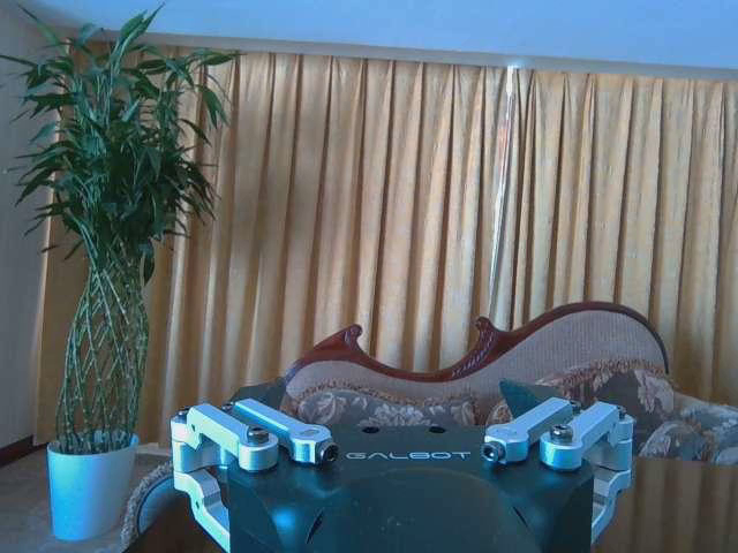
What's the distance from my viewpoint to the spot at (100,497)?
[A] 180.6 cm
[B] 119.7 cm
[A] 180.6 cm
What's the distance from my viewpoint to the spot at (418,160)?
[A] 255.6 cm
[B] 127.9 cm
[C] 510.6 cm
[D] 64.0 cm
[A] 255.6 cm
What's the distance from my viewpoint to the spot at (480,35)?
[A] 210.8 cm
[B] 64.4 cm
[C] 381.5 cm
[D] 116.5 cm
[A] 210.8 cm
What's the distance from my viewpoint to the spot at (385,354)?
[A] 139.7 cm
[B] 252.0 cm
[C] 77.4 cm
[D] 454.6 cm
[B] 252.0 cm
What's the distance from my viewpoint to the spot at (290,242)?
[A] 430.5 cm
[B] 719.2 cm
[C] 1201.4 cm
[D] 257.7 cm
[D] 257.7 cm
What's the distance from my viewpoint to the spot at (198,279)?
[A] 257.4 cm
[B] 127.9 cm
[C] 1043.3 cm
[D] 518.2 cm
[A] 257.4 cm
